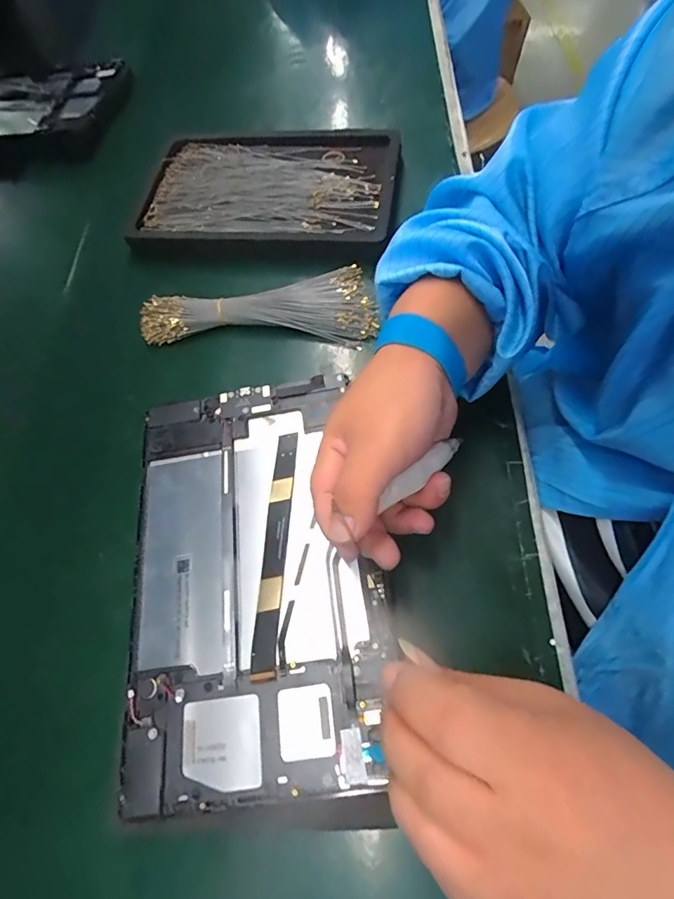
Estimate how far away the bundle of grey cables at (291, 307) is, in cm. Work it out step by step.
Endpoints: (142, 338), (375, 302)
Physical size ≈ 19.6 cm
Size in the image = sqrt((375 - 142)^2 + (338 - 302)^2) = 236 px
Focal length ≈ 450 px
Depth = focal length * physical size / size in the image = 450 * 19.6 / 236 = 37.4 cm
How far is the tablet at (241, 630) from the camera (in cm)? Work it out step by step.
Endpoints: (265, 384), (256, 822)
Physical size ≈ 26.2 cm
Size in the image = sqrt((265 - 256)^2 + (822 - 384)^2) = 438 px
Depth = focal length * physical size / size in the image = 450 * 26.2 / 438 = 26.9 cm
